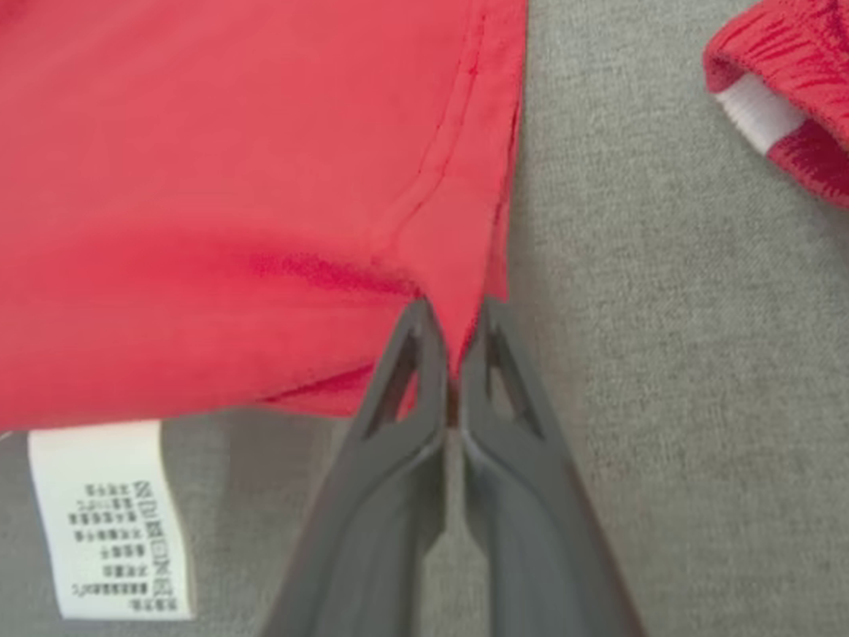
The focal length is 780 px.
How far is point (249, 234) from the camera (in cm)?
17.2
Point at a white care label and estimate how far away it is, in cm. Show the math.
Location: (111, 521)
Edges: (91, 427), (130, 620)
Size in the image = sqrt((130 - 91)^2 + (620 - 427)^2) = 197 px
True size: about 3.0 cm
Distance = focal length * true size / size in the image = 780 * 3.0 / 197 = 11.9 cm
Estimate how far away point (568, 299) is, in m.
0.172
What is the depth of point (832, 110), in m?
0.136
